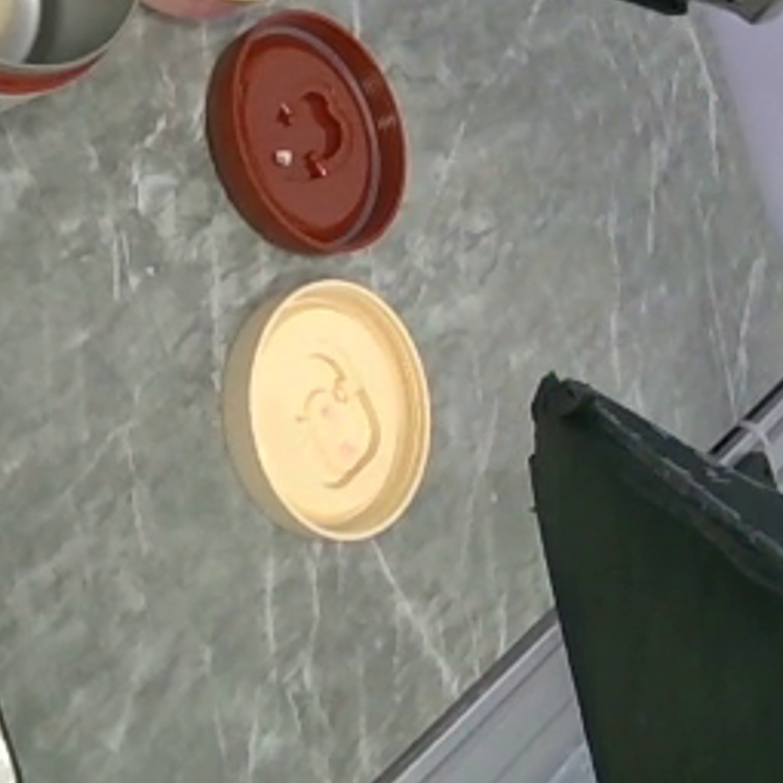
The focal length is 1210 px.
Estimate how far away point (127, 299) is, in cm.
49.8
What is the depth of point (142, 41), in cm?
52.7
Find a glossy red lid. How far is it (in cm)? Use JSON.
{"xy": [308, 142], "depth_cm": 57.7}
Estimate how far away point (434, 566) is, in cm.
59.6
